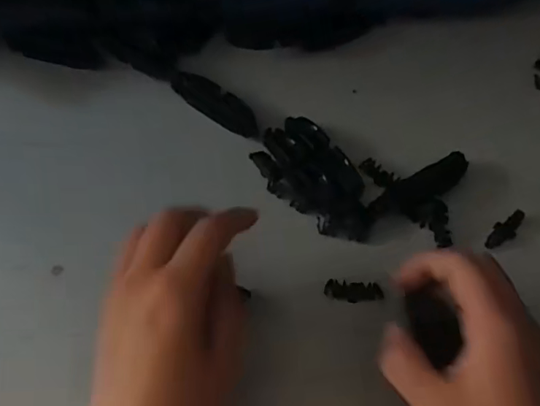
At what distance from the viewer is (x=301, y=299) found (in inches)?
13.20

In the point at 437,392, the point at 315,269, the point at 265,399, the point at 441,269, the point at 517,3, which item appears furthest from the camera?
the point at 517,3

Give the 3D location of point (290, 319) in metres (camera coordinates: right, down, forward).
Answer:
(0.013, 0.073, 0.330)

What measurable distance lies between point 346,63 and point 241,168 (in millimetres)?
139

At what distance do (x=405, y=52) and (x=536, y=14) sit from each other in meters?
0.135

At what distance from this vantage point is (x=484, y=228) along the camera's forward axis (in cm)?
35.8

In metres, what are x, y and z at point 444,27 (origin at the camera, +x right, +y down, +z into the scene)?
(0.155, -0.157, 0.477)

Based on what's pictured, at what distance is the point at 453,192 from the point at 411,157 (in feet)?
0.126

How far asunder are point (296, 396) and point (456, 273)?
124 millimetres

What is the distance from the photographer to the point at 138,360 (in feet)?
0.755

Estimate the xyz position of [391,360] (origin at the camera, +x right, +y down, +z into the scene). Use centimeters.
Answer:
(5.8, 7.6, 25.4)

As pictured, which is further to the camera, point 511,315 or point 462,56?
point 462,56

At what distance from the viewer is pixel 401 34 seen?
0.466 meters

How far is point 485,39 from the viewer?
46.2cm

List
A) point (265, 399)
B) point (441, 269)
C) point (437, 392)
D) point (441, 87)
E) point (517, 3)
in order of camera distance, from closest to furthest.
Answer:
1. point (437, 392)
2. point (441, 269)
3. point (265, 399)
4. point (441, 87)
5. point (517, 3)

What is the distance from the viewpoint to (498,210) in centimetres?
36.4

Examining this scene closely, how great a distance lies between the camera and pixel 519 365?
0.786 feet

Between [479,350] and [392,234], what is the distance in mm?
125

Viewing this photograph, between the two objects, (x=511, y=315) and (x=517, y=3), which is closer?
(x=511, y=315)

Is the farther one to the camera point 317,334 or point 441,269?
point 317,334

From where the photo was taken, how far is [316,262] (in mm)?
345

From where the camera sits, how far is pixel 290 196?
36.1 cm

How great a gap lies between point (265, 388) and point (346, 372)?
5.3 cm
